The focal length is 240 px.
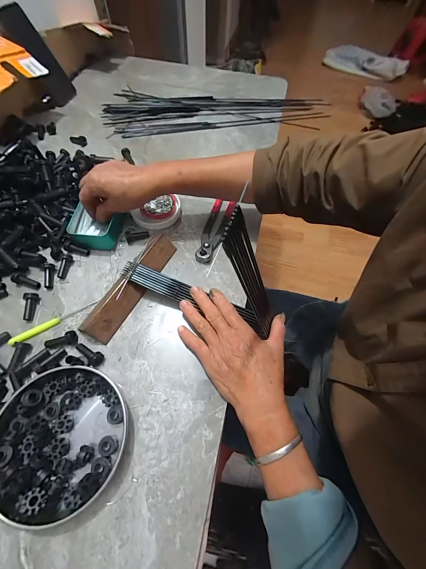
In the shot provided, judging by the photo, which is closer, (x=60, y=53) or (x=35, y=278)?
(x=35, y=278)

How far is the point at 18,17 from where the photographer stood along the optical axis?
0.50 metres

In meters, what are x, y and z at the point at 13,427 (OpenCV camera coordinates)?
(-0.219, 0.158, 0.259)

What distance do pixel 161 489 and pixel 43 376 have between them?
0.18 meters

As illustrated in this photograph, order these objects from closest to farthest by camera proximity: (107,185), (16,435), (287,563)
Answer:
(287,563), (16,435), (107,185)

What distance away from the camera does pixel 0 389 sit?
0.921ft

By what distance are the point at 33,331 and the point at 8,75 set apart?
1.695ft

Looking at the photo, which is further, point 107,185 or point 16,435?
point 107,185

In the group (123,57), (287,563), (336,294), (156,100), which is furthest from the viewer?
(336,294)

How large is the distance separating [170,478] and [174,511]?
0.03 metres

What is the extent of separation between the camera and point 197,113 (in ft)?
2.00

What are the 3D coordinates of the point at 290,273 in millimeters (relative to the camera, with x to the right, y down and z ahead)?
(445, -62, 1353)

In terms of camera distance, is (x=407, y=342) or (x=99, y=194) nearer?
(x=407, y=342)

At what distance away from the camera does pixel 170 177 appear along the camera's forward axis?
33.5 cm

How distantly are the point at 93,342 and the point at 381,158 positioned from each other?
0.40 metres

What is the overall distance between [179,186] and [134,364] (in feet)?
0.84

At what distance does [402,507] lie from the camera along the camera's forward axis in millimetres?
167

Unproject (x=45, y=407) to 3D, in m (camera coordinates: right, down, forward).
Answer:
(-0.195, 0.143, 0.274)

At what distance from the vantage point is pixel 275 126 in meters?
0.60

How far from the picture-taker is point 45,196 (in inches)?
16.33

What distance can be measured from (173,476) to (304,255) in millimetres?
1311

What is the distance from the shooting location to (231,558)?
77.3cm

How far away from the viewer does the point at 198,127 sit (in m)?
0.58
